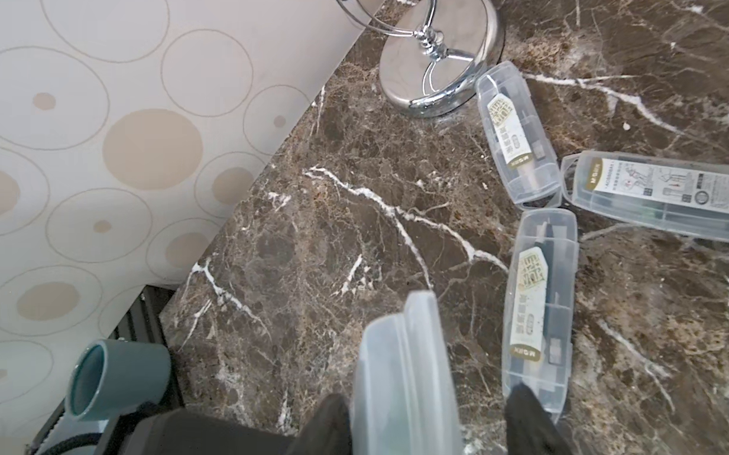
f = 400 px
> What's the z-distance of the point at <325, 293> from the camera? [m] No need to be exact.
0.42
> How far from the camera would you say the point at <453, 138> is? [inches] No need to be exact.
15
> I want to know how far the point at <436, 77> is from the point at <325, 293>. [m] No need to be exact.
0.23
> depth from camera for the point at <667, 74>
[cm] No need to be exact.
26
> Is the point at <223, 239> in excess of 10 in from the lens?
Yes
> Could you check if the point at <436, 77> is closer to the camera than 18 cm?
No
